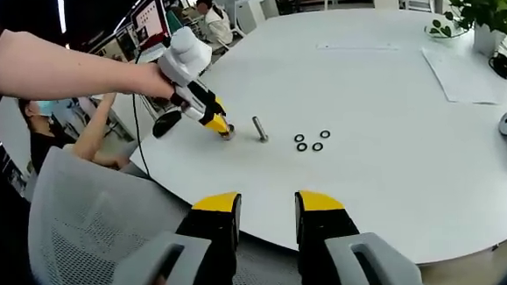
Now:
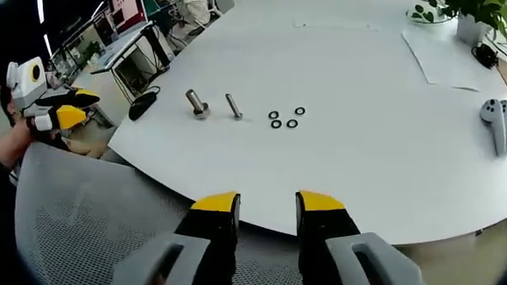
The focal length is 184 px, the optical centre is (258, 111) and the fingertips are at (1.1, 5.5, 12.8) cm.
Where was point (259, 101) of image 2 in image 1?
[284, 122]
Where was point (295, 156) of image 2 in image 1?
[319, 179]
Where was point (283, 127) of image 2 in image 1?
[308, 150]
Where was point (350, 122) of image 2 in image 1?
[374, 144]
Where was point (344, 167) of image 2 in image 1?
[367, 189]
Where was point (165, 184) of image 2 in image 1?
[184, 199]
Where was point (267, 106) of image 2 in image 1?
[293, 129]
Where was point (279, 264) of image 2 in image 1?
[285, 279]
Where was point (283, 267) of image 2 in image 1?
[289, 282]
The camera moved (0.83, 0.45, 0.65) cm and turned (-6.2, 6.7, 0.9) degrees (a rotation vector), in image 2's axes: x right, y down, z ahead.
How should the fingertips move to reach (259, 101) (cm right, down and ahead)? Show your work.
In image 1: (284, 122)
Lens distortion: small
Without the rotation = (284, 122) rotated by (6.2, -6.7, -0.9) degrees = (262, 102)
Shift in x = 262 − 259 = 3 px, too small to triangulate
Depth ≈ 38.0 cm
Right of the camera = (x − centre x) × depth / focal length = (259 − 258) × 38.0 / 184 = 0.2 cm
Down from the camera = (y − centre y) × depth / focal length = (101 − 111) × 38.0 / 184 = -2.1 cm
From the fingertips = (right, down, depth) − fingertips = (0.2, -2.1, 38.0) − (1.1, 5.5, 12.8) = (-0.9, -7.6, 25.2) cm
Between the fingers? no
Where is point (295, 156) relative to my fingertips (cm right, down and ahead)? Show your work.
In image 1: (319, 179)
Lens distortion: small
Without the rotation = (319, 179) rotated by (6.2, -6.7, -0.9) degrees = (295, 155)
Shift in y = 155 − 156 = -1 px, too small to triangulate
Depth ≈ 27.6 cm
Right of the camera ≈ 5.8 cm
Down from the camera ≈ 7.0 cm
From the fingertips = (right, down, depth) − fingertips = (5.8, 7.0, 27.6) − (1.1, 5.5, 12.8) = (4.7, 1.5, 14.8) cm
Between the fingers? no
